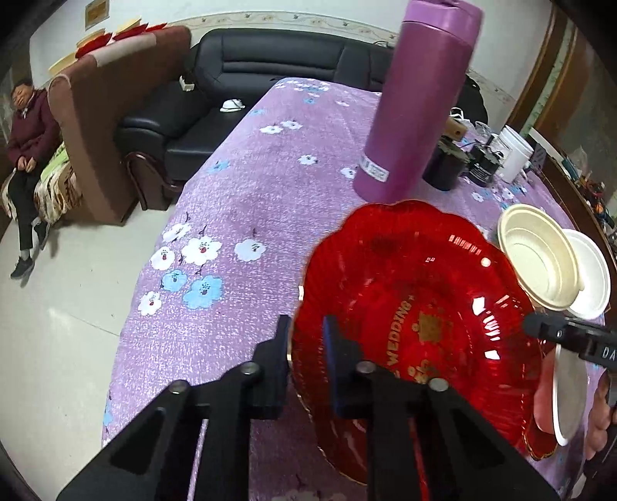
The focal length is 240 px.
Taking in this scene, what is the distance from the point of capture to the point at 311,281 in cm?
12.1

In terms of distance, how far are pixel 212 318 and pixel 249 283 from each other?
3.4 centimetres

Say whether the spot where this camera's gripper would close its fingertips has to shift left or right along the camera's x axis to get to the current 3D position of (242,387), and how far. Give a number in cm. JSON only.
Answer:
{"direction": "left", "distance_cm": 2.1}

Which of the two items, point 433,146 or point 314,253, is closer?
point 314,253

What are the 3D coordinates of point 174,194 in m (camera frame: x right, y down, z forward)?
(-0.680, -0.333, 1.044)

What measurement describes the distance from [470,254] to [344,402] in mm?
168

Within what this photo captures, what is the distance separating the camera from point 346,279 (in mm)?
149

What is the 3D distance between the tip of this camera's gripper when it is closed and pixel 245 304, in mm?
41

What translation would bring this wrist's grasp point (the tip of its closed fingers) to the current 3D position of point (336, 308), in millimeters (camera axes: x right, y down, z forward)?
(18, -4, 13)

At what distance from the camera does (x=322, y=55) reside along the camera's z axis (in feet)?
2.969

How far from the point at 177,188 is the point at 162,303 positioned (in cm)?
105.4

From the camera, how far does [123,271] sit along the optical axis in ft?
2.911

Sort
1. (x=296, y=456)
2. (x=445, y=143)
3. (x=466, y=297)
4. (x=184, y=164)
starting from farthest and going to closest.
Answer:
(x=184, y=164) → (x=445, y=143) → (x=466, y=297) → (x=296, y=456)

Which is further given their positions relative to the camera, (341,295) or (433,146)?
(433,146)

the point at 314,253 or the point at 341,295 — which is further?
the point at 341,295

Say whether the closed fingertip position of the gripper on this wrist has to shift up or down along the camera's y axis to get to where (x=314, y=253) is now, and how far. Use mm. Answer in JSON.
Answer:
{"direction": "up", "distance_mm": 38}

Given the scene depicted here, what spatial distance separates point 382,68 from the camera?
0.933m

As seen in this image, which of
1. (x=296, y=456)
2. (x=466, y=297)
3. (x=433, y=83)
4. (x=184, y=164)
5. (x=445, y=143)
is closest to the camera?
(x=296, y=456)

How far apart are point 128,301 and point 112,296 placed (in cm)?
11.3

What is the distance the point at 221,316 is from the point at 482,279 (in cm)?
20.3

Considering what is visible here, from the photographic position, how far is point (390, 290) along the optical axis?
170mm

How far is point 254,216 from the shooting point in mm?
179

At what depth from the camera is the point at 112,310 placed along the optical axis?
2.571 ft

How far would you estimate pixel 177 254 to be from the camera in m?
0.150

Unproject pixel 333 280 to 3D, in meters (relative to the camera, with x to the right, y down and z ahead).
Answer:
(0.015, 0.012, 0.138)

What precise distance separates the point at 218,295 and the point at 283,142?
0.194 m

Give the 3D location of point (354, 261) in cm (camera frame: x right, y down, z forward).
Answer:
(3.0, 0.2, 15.0)
